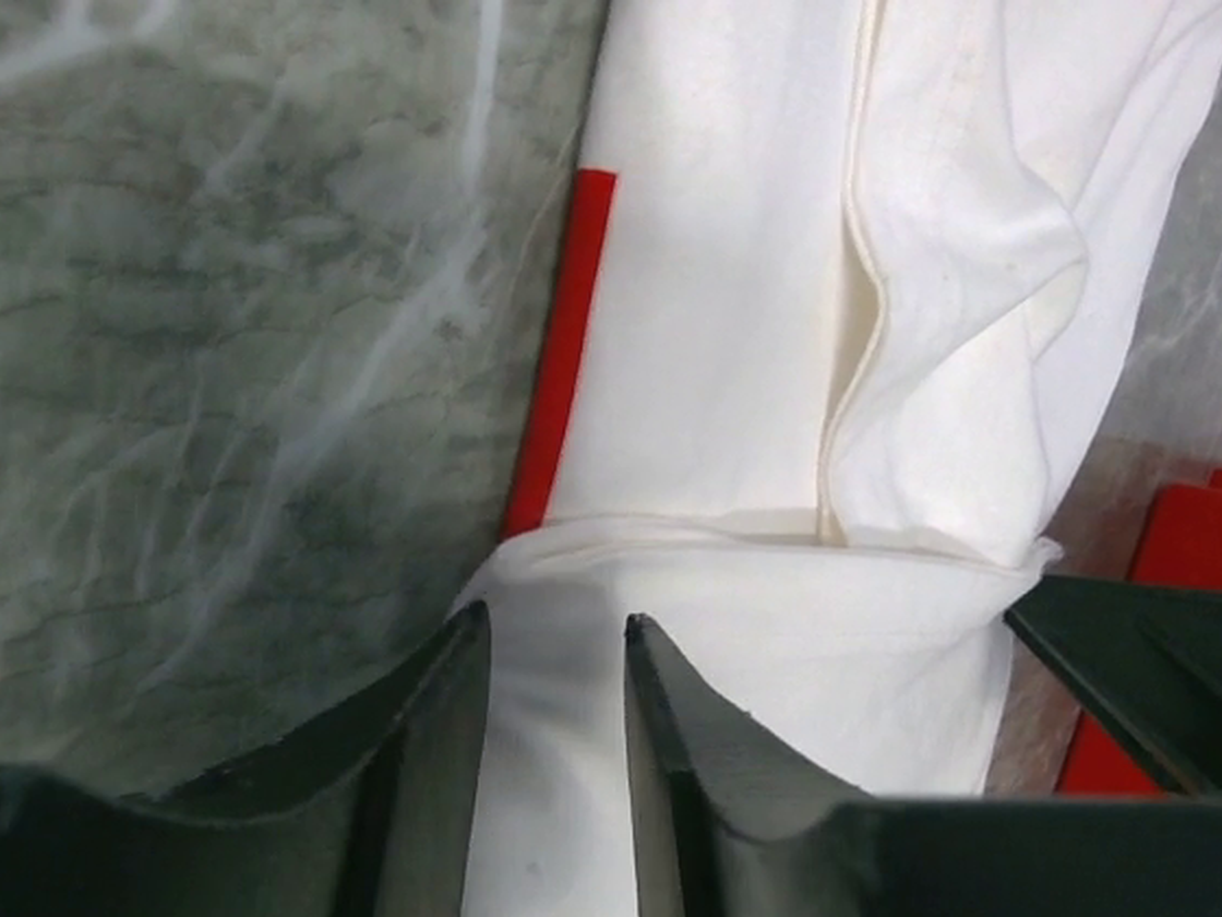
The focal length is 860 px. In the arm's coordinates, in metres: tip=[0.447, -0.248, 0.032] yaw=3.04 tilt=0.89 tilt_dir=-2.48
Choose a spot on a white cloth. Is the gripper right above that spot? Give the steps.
White cloth: pixel (889, 208)
Where the gripper would land: (519, 613)
Offset right in the image ≈ 0.094 m
Offset up in the image ≈ 0.073 m
Image right, in the arm's axes = (cos(yaw), sin(yaw)) = (cos(3.04), sin(3.04)) = (-0.995, 0.101)
Image up, in the arm's axes = (-sin(yaw), cos(yaw)) = (-0.101, -0.995)
Move = offset right × image right + offset up × image up = 0.094 × (-0.995, 0.101) + 0.073 × (-0.101, -0.995) = (-0.101, -0.063) m
Target = tip + move = (0.447, -0.248) + (-0.101, -0.063) = (0.346, -0.311) m
Distance to move = √((-0.101)² + (-0.063)²) = 0.119 m
Lined up (within 0.02 m)? 0.119 ≥ 0.02, so no
